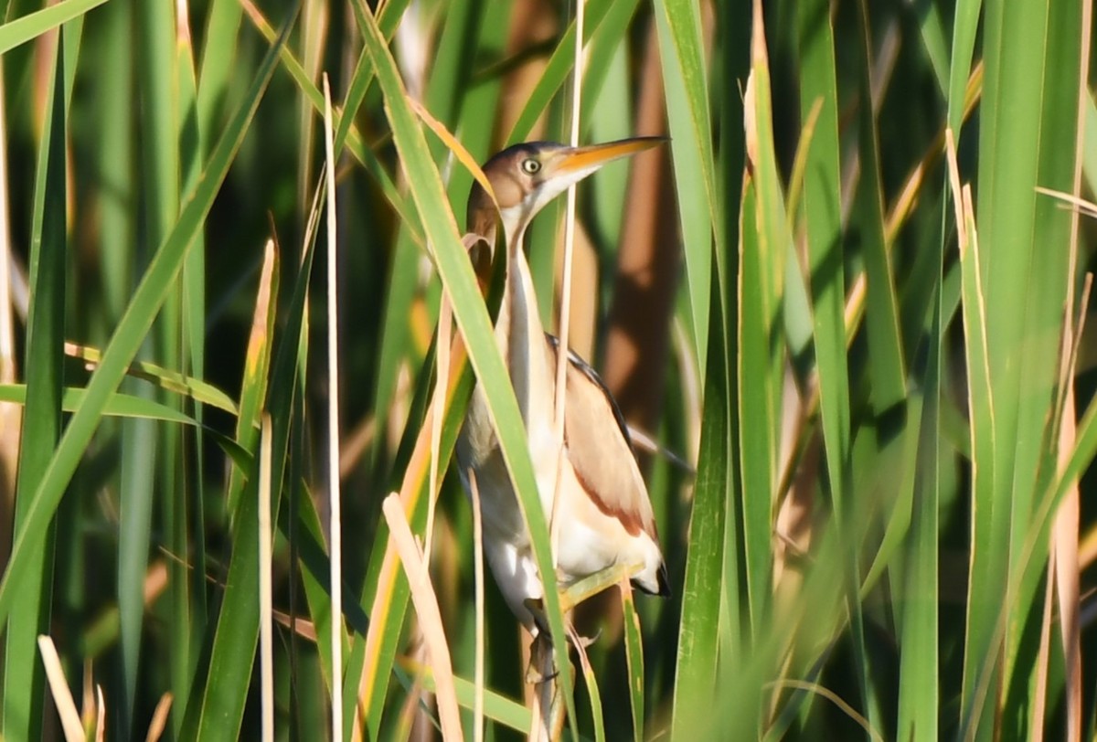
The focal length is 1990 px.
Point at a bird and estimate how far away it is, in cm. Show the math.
Location: (588, 405)
Opposite edges: (522, 146), (536, 637)
Span in the image = sqrt((536 - 522)**2 + (637 - 146)**2) = 491 px
Actual span ~ 20.5 cm
Depth = focal length * actual span / span in the image = 1990 * 20.5 / 491 = 83.1 cm
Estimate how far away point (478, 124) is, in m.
0.75
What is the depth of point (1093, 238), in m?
0.80
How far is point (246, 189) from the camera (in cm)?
83.4
